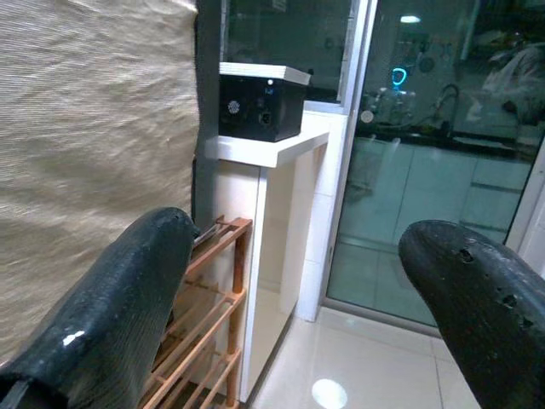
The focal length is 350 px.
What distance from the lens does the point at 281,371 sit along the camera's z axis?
105.1cm

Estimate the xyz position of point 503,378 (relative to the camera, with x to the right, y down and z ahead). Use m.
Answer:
(0.044, 0.034, 0.065)

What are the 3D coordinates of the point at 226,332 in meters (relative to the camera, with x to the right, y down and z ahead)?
(-0.104, 0.302, 0.789)

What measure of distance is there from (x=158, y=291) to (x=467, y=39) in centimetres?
119.0

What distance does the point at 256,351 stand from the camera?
2.911 feet

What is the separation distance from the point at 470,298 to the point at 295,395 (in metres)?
1.062

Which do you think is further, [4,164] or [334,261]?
[334,261]

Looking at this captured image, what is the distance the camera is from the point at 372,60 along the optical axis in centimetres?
105.4

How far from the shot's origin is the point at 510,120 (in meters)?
1.008

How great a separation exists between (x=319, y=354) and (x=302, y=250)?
0.349 meters

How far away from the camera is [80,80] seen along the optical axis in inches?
12.01

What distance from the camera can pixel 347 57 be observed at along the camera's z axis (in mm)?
1002

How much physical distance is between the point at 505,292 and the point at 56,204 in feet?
1.115

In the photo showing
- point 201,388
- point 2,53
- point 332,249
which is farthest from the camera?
point 332,249

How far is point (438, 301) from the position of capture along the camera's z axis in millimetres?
85

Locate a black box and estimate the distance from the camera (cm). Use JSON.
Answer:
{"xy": [260, 97], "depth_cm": 74.0}

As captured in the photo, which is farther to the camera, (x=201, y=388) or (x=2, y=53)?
(x=201, y=388)

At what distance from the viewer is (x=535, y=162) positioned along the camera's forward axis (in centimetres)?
102.7
